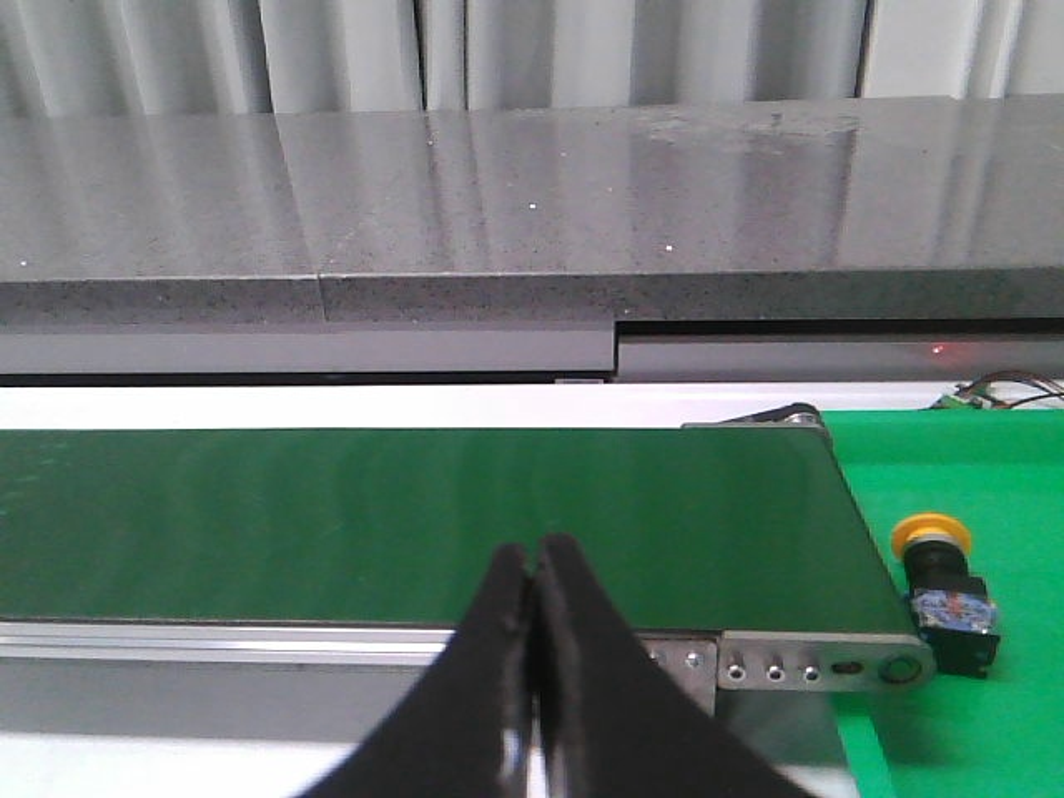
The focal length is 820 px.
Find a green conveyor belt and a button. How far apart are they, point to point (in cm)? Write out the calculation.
Green conveyor belt: pixel (416, 517), depth ≈ 39.2 cm
Button: pixel (941, 587), depth ≈ 38.7 cm
Gap across the image ≈ 25.0 cm
Depth gap = 39.2 − 38.7 = 0.5 cm
Total distance = √(gap across the image² + depth gap²) = √(25.0² + 0.5²) = 25.0 cm
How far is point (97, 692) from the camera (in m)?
0.396
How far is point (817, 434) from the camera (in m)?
0.439
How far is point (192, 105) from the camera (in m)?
1.252
